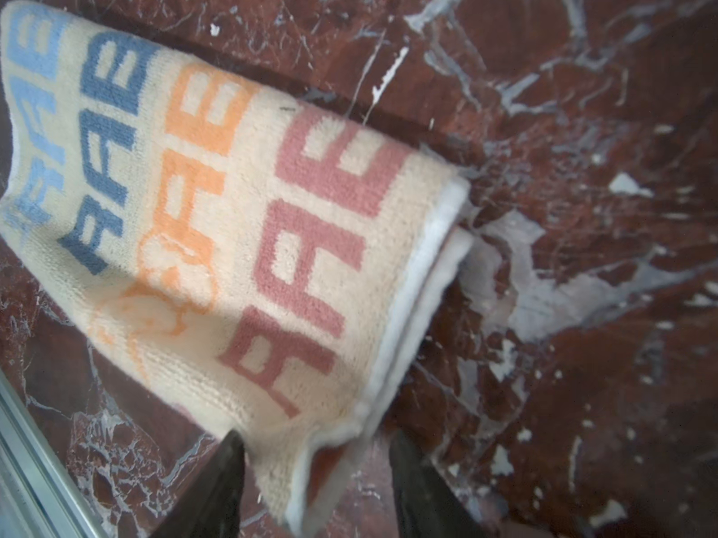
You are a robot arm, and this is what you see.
Aligning the TCP with the RAB towel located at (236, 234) requires a shift to the left.
In camera coordinates, the RAB towel has a depth of 12 centimetres.
To point right at the RAB towel, the image-frame shift for the gripper is up.
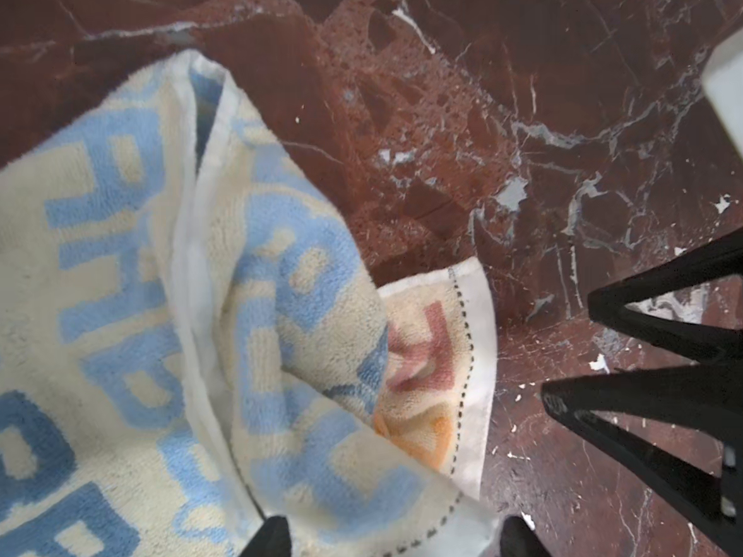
Aligning the TCP with the blue-lettered towel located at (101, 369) requires a shift to the left.
In camera coordinates, the blue-lettered towel has a depth of 14 centimetres.
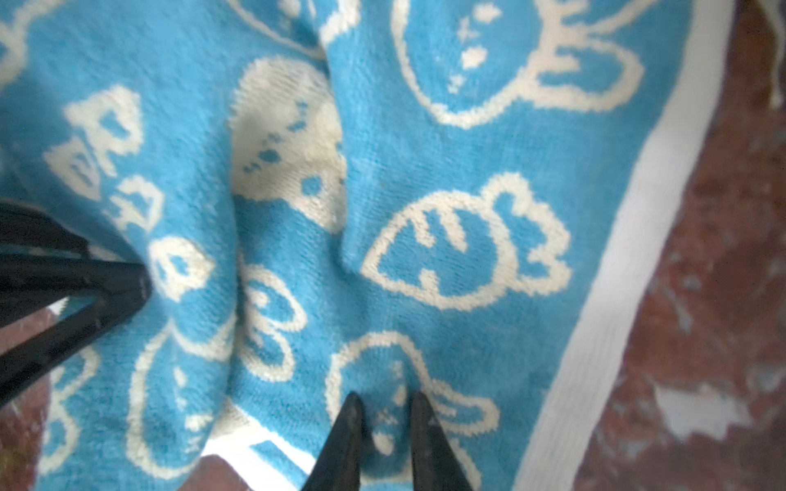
In camera coordinates, the blue towel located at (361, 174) has a depth of 8 centimetres.
